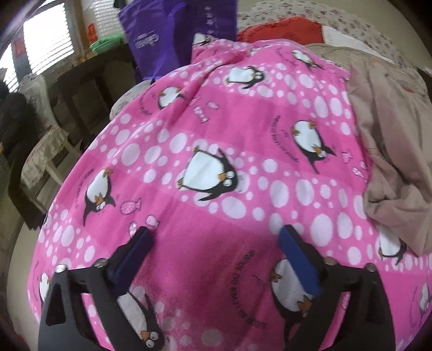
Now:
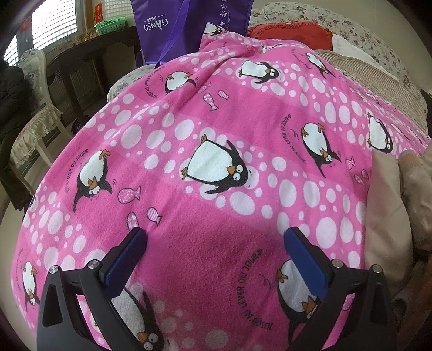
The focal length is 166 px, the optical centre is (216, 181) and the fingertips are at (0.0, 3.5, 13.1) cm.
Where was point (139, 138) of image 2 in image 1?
[137, 155]
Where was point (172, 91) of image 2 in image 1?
[165, 107]
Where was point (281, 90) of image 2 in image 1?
[268, 92]
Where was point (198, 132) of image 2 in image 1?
[191, 144]
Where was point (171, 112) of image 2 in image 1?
[165, 128]
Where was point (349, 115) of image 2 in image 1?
[341, 106]
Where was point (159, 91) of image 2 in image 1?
[153, 109]
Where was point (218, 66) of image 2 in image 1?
[207, 77]
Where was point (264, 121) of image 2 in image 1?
[254, 125]
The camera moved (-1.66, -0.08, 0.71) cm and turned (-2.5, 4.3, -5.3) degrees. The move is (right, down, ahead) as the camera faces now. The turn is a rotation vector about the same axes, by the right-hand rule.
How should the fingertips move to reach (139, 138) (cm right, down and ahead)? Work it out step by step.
In image 1: (137, 155)
Lens distortion: large, but it mostly cancels out here
With the camera's turn undone = (137, 155) rotated by (2.5, -4.3, 5.3) degrees = (124, 138)
Parallax in x = 124 - 139 = -15 px
Pixels from centre = 124 - 216 = -92 px
Depth = (focal length * move right - pixels from centre * move ahead) / parallax = (166 * (-1.66) - (-92) * 0.71) / (-15) = (-275.56 - (-65.32)) / (-15) = -210.24 / (-15) = 14.0 cm
Right of the camera: about -7.1 cm
Down from the camera: about -4.0 cm
Offset = (right, down, depth) - fingertips = (-7.1, -4.0, 14.0) - (0.0, 3.5, 13.1) = (-7.1, -7.5, 0.9) cm
Would the fingertips close on that exact spot? no
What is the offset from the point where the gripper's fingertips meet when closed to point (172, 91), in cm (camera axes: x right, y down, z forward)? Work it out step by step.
In image 1: (165, 107)
Lens distortion: large, but it mostly cancels out here
With the camera's turn undone = (165, 107) rotated by (2.5, -4.3, 5.3) degrees = (158, 91)
Parallax in x = 158 - 172 = -14 px
Pixels from centre = 158 - 216 = -58 px
Depth = (focal length * move right - pixels from centre * move ahead) / parallax = (166 * (-1.66) - (-58) * 0.71) / (-14) = (-275.56 - (-41.18)) / (-14) = -234.38 / (-14) = 16.7 cm
Right of the camera: about -5.0 cm
Down from the camera: about -10.3 cm
Offset = (right, down, depth) - fingertips = (-5.0, -10.3, 16.7) - (0.0, 3.5, 13.1) = (-5.0, -13.8, 3.6) cm
Would the fingertips close on that exact spot? no
